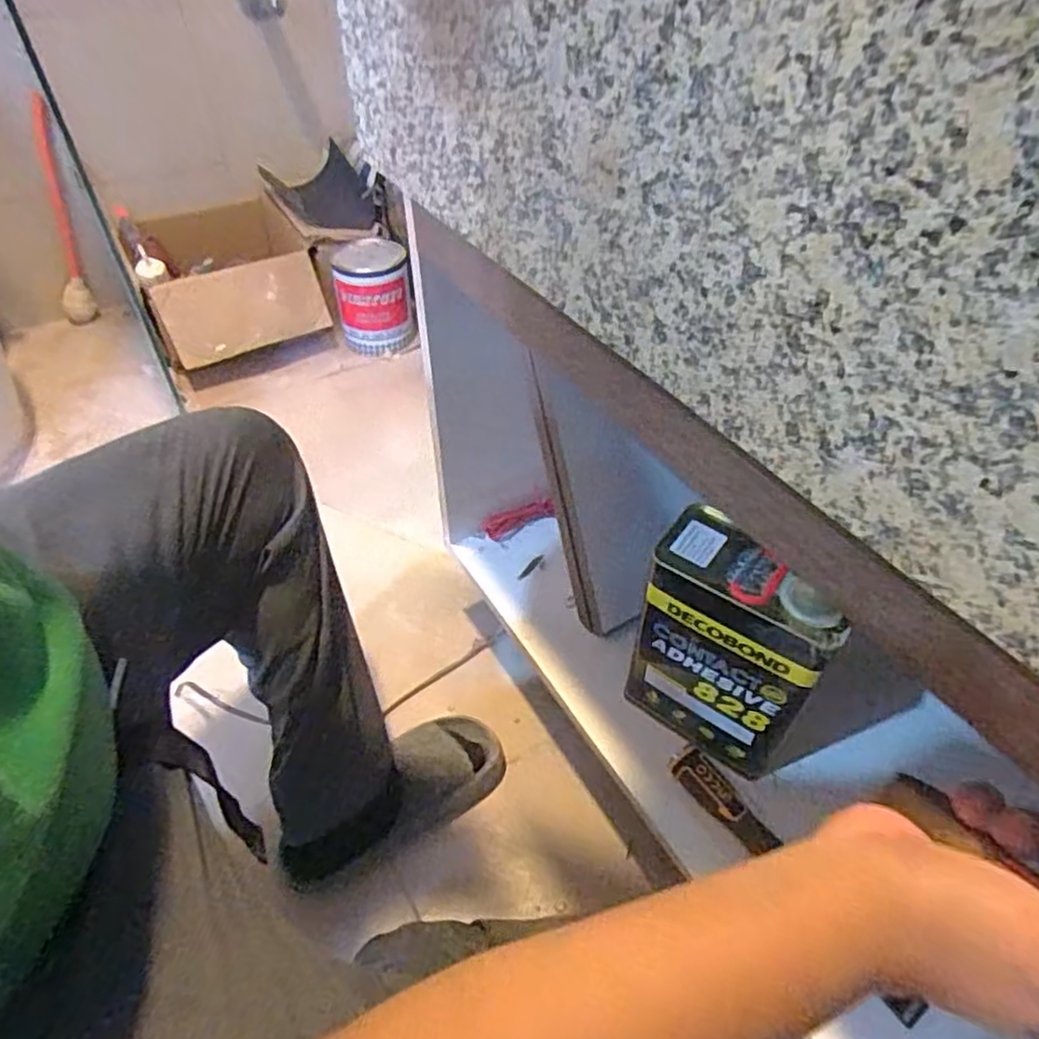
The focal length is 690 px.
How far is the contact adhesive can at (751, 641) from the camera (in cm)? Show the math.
Edge pixels: (653, 555), (827, 669)
Actual span ≈ 20.2 cm
Apparent span = √((827 − 653)² + (669 − 555)²) = 208 px
Distance = focal length × actual span / apparent span = 690 × 20.2 / 208 = 67.0 cm
